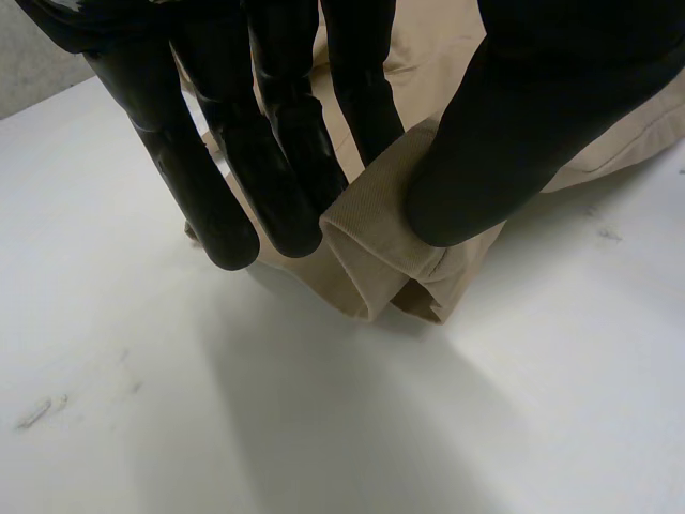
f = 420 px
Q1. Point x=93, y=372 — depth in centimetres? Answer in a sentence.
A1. Point x=93, y=372 sits about 21.2cm away.

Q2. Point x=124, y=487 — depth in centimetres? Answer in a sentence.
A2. I'd say 16.9cm.

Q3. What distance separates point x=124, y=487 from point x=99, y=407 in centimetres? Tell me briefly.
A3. Just about 4.5cm.

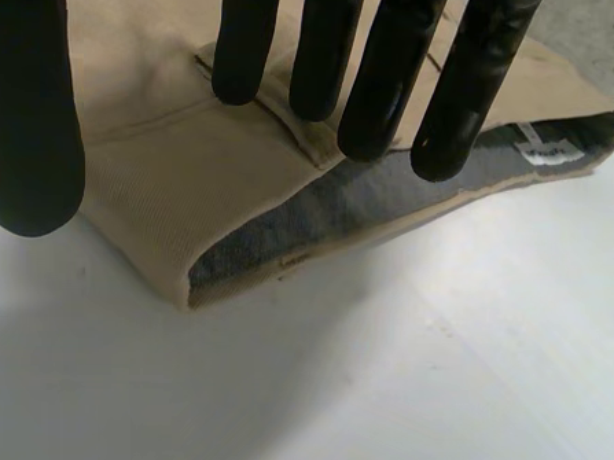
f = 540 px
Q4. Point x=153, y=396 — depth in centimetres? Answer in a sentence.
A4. Point x=153, y=396 sits about 11.6cm away.

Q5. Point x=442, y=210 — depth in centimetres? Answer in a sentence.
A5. I'd say 23.5cm.

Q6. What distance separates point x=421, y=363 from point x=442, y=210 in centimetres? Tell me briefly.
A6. Just about 9.1cm.

